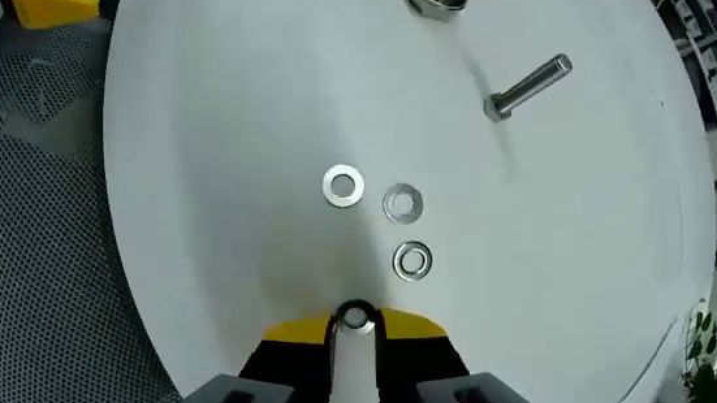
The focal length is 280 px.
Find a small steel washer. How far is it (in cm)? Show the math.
Position in the image: (340, 170)
Edge pixels: (342, 164), (342, 207)
Apparent size = 207 − 164 = 43 px
True size ≈ 2.0 cm
Depth = focal length × true size / apparent size = 280 × 2.0 / 43 = 13.0 cm
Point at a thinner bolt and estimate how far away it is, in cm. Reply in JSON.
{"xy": [499, 105], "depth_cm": 12.9}
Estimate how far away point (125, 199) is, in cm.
12.1
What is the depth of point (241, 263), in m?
0.122
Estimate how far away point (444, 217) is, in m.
0.128
